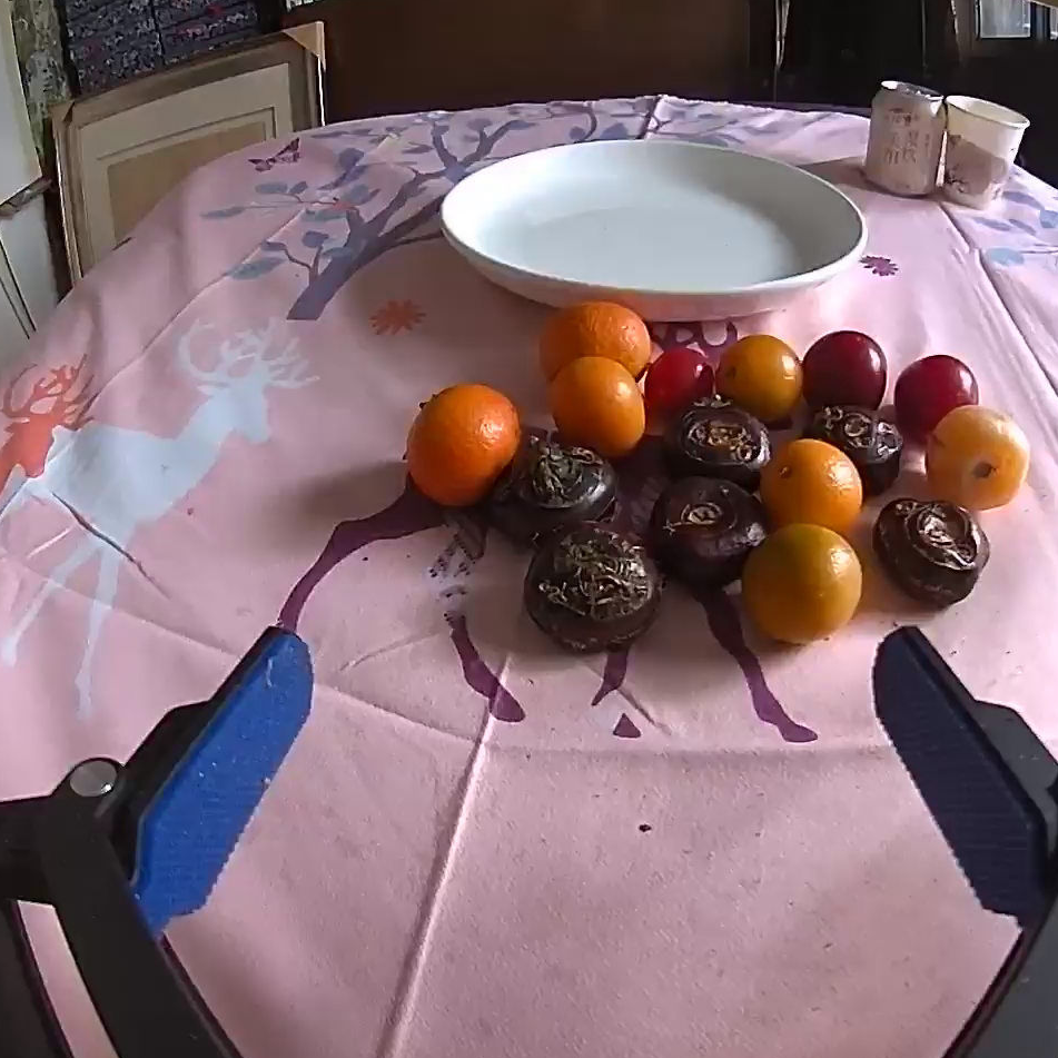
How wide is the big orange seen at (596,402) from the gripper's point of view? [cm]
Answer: Something like 3.7 centimeters.
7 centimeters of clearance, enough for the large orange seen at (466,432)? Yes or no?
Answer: Yes.
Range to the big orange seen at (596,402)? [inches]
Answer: Estimated at 9.8 inches.
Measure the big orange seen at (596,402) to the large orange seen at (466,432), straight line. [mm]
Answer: 49 millimeters or so.
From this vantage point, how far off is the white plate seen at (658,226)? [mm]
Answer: Maybe 429 millimeters.
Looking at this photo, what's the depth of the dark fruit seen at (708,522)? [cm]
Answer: Somewhere near 22.4 centimeters.
